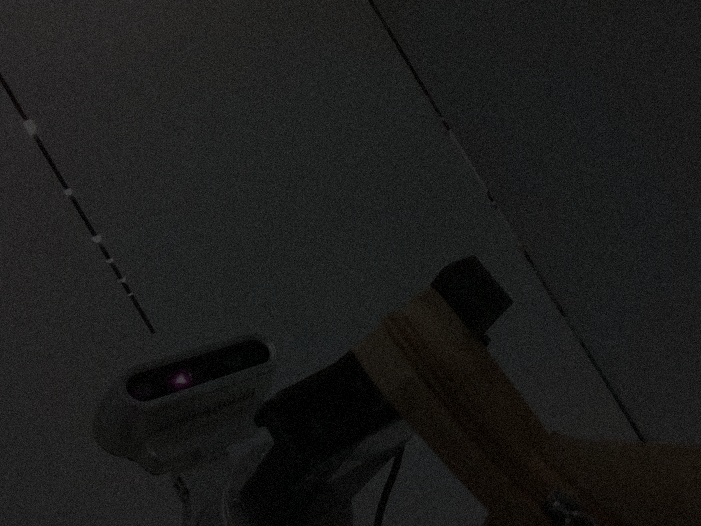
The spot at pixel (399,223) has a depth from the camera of 0.768 m.
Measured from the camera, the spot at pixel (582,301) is 0.774 m away.
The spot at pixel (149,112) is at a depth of 0.724 m.
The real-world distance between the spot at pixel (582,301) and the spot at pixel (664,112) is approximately 0.265 m.
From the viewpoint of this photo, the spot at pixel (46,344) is 0.675 m away.
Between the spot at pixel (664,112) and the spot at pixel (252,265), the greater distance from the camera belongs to the spot at pixel (252,265).
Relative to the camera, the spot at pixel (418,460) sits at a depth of 0.739 m.
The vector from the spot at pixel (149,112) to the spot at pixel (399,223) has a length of 0.301 m.
